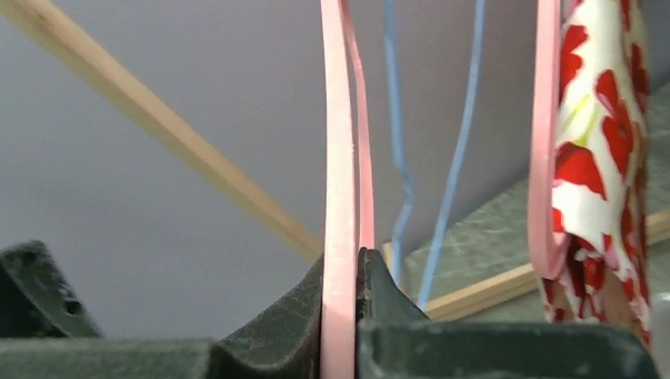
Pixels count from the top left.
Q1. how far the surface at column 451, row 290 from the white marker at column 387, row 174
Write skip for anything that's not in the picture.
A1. skip

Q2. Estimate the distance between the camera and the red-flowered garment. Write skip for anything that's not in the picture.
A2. Looks like 0.240 m.

